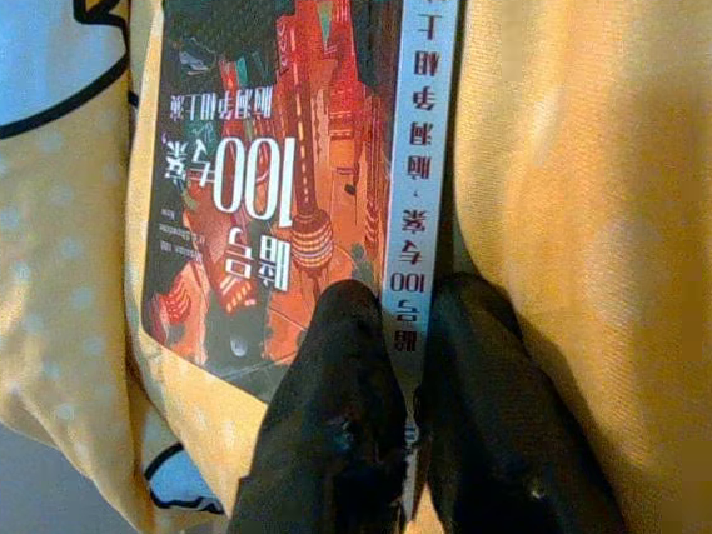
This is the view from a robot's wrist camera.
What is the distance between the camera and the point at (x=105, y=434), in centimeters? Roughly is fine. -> 28 cm
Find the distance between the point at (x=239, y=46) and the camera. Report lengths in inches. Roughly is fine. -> 6 in
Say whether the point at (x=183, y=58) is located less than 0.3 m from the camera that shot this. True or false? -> true
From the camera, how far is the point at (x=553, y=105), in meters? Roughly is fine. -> 0.07 m
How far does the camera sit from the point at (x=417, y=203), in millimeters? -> 89 mm
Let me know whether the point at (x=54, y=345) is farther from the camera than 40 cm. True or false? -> false
